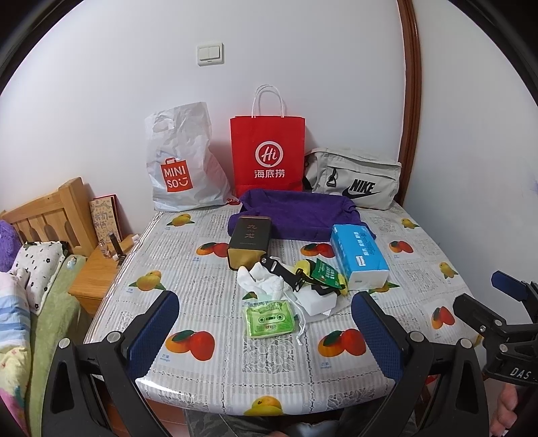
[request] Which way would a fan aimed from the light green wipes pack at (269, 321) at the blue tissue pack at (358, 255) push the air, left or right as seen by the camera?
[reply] right
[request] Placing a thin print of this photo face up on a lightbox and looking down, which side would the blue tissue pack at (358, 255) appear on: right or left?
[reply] right
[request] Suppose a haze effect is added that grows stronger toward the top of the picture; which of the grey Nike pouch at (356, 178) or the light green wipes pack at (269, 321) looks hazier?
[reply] the grey Nike pouch
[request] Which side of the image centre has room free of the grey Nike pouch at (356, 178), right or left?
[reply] left
